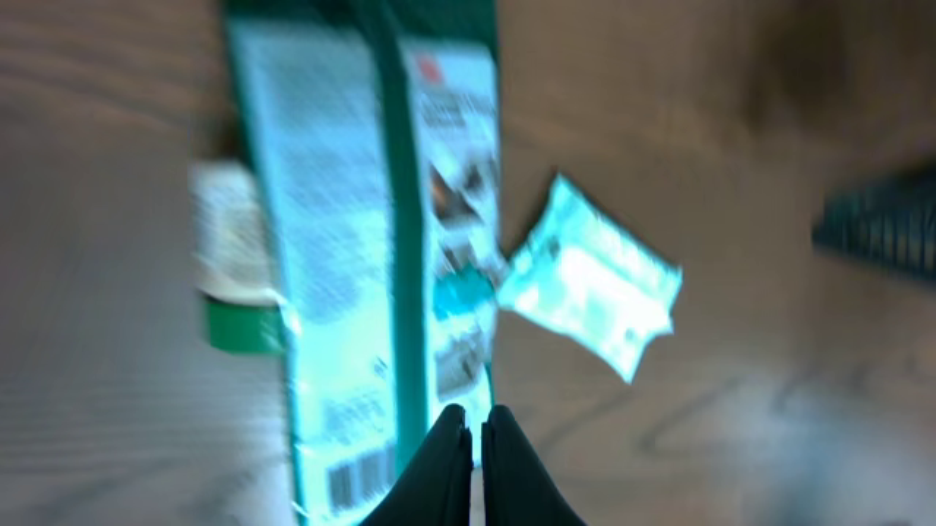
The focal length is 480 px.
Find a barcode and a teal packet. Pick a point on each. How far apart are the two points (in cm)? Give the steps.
Barcode: pixel (361, 477), depth ≈ 23.9 cm
Teal packet: pixel (590, 284), depth ≈ 32.8 cm
Offset across the image ≈ 16.6 cm
Depth offset = 32.8 - 23.9 = 8.9 cm
Total distance = √(offset across the image² + depth offset²) = √(16.6² + 8.9²) = 18.8 cm
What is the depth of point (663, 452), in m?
0.38
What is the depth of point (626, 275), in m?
0.34
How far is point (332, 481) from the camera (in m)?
0.23
